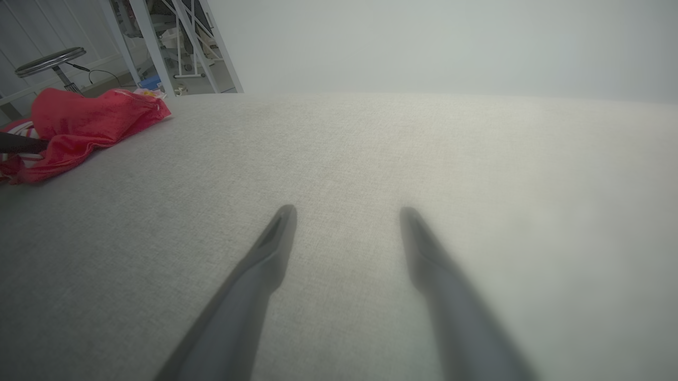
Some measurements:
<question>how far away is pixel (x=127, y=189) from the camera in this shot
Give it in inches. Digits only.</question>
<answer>9</answer>
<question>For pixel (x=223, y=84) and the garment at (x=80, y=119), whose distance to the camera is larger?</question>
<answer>pixel (x=223, y=84)</answer>
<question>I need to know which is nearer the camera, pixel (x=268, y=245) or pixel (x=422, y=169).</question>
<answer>pixel (x=268, y=245)</answer>
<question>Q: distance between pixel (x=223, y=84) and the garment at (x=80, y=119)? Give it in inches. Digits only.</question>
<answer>68</answer>
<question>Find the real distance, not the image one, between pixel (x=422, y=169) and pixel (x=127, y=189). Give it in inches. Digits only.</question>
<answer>9</answer>
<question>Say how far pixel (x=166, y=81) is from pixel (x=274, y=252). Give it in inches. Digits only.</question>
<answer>51</answer>
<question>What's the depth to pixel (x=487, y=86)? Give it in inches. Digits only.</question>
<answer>18</answer>
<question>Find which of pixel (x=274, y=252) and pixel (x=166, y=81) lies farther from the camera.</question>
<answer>pixel (x=166, y=81)</answer>
